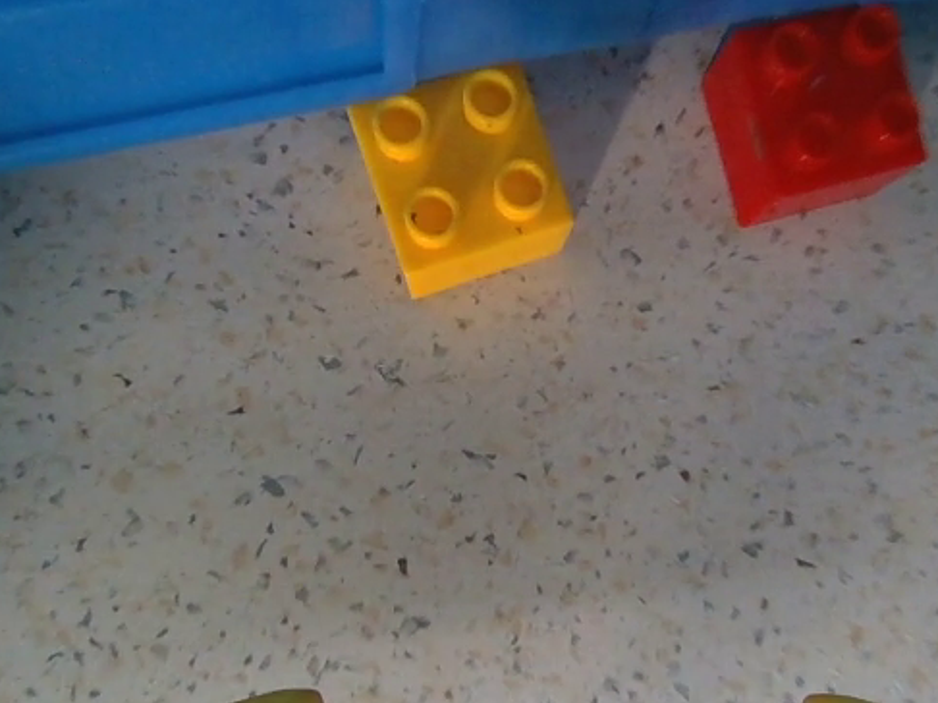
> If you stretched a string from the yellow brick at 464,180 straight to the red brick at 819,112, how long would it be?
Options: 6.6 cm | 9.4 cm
6.6 cm
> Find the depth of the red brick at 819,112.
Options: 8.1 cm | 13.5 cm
13.5 cm
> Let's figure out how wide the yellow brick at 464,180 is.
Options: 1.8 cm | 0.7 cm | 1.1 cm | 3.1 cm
3.1 cm
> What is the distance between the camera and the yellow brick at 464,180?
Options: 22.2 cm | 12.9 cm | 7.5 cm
12.9 cm
